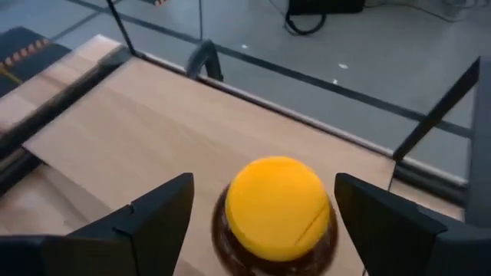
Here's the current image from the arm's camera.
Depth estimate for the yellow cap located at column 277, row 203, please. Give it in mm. The camera is 115mm from the yellow cap located at column 277, row 203.
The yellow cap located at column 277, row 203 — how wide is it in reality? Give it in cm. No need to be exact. roughly 5cm
